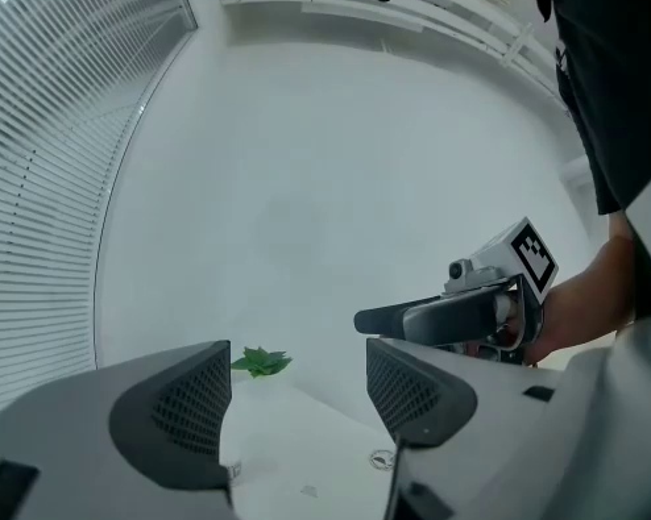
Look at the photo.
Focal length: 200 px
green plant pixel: x=264, y=361
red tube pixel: not in view
